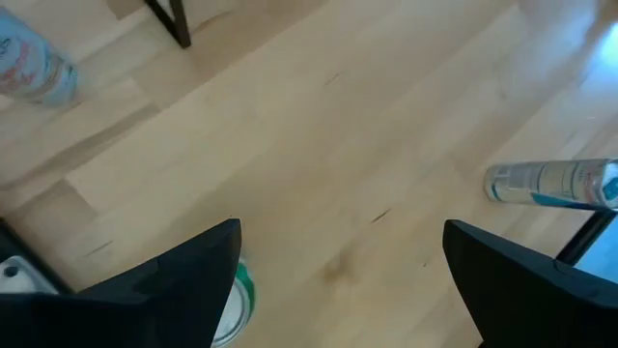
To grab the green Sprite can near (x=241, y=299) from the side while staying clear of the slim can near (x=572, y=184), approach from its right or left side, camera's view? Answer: left
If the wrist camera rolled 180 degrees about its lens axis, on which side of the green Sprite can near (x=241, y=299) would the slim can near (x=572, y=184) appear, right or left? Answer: left
